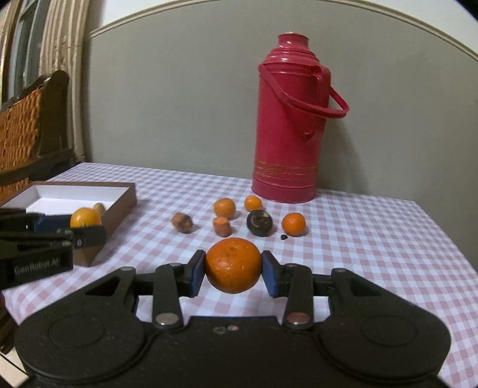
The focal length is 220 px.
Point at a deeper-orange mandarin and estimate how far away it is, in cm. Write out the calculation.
Pixel: (233, 265)
Opposite edges: (233, 237), (233, 294)
Size in the image = 294 − 237 = 57 px
Actual size ≈ 3.5 cm
Depth = focal length × actual size / size in the image = 220 × 3.5 / 57 = 13.5 cm
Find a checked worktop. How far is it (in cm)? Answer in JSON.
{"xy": [373, 239], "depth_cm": 33.1}
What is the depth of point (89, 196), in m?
0.415
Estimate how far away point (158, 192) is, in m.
0.485
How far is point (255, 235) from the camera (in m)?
0.342
